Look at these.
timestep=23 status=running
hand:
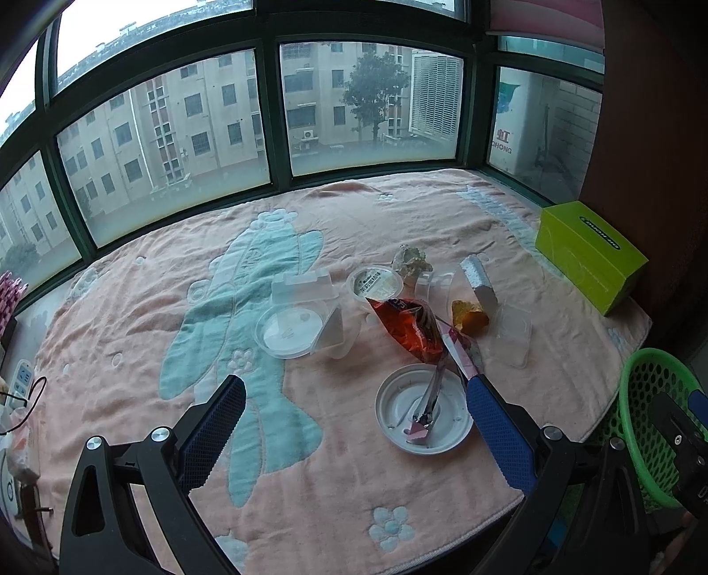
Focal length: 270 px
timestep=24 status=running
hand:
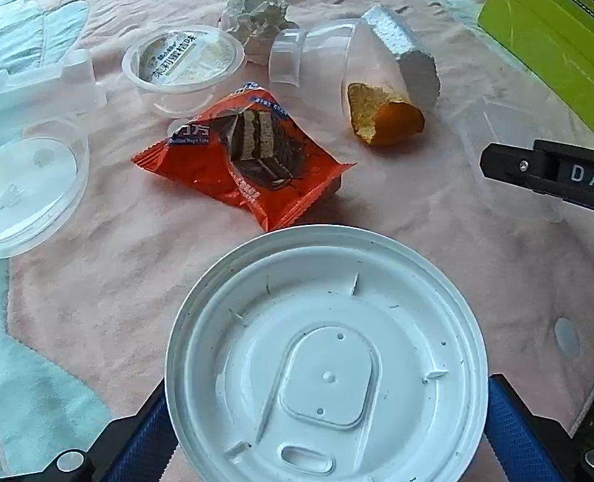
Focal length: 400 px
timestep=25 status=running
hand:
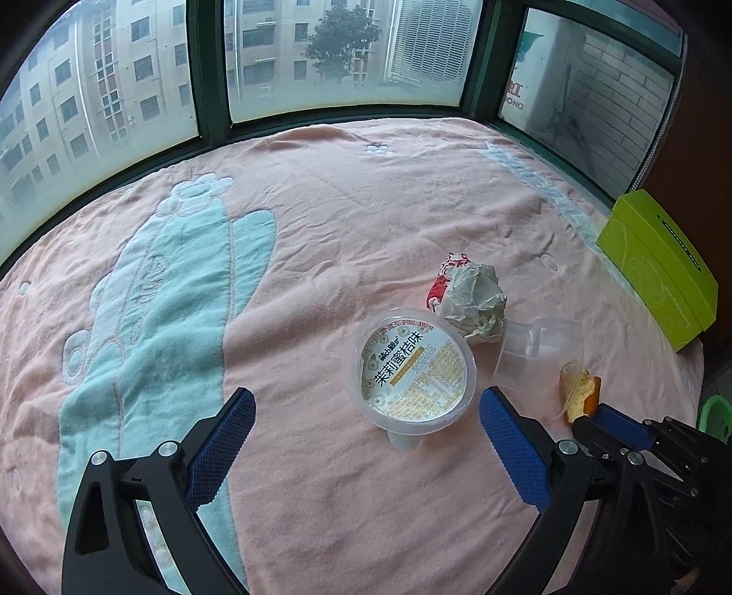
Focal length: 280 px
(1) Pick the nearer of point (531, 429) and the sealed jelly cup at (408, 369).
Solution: Going with point (531, 429).
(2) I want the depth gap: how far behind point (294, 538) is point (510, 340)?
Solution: Roughly 3.5 centimeters farther from the camera.
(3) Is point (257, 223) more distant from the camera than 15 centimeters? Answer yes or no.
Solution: Yes
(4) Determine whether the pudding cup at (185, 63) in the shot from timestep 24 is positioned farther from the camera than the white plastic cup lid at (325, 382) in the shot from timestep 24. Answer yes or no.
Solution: Yes
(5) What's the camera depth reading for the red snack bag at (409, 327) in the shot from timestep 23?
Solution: Approximately 27.2 centimeters.
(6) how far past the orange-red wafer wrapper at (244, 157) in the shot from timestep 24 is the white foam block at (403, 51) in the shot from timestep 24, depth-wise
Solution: Around 3.1 centimeters, I think.
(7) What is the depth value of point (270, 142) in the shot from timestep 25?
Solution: 33.9 centimeters.
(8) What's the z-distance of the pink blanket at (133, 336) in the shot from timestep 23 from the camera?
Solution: Around 31.7 centimeters.
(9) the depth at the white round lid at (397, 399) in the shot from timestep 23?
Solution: It's about 25.4 centimeters away.
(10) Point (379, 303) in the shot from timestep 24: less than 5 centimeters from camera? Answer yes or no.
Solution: No
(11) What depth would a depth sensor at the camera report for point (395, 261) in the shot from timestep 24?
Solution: Approximately 12.2 centimeters.
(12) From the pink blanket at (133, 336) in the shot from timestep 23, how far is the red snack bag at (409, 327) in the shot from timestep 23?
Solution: Looks like 40.1 centimeters.
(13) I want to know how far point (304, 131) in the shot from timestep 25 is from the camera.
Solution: About 35.6 centimeters from the camera.
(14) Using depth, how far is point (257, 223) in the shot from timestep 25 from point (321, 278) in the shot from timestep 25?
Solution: They're about 9.8 centimeters apart.
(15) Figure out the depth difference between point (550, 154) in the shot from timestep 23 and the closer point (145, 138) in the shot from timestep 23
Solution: By about 38.9 centimeters.
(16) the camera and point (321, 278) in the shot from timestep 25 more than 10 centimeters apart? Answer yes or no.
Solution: Yes
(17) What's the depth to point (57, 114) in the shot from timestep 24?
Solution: It's roughly 20.0 centimeters from the lens.
